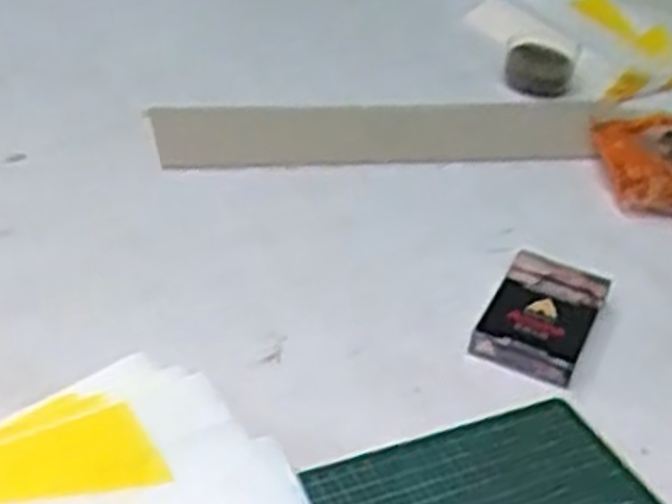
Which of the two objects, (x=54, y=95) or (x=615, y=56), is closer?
(x=54, y=95)

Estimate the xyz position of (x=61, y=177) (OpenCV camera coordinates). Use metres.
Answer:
(-0.194, -0.052, 0.755)

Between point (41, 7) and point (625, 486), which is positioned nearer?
point (625, 486)

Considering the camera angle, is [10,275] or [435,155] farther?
[435,155]

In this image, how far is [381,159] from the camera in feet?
2.71

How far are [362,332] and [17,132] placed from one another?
33.3 centimetres

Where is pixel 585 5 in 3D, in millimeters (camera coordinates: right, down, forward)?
(237, -234, 1028)

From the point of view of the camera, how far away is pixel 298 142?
32.17 inches

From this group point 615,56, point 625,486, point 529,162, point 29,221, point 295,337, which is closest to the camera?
point 625,486

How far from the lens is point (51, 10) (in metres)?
1.02

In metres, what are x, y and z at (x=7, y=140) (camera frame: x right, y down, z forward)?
(-0.242, -0.082, 0.788)

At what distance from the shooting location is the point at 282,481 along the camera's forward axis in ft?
1.49

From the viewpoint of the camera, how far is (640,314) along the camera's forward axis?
0.69 meters

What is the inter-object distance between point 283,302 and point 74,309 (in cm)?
12.6

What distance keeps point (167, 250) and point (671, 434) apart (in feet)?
1.10

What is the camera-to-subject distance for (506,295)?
2.151ft

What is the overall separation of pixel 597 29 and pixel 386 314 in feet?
1.57

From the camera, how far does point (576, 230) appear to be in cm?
75.6

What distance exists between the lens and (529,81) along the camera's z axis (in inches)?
35.66

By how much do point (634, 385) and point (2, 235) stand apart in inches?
15.95

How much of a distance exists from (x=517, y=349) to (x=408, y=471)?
4.67 inches

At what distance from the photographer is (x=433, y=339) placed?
2.097 feet

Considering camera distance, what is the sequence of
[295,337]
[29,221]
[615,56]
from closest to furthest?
[295,337] → [29,221] → [615,56]
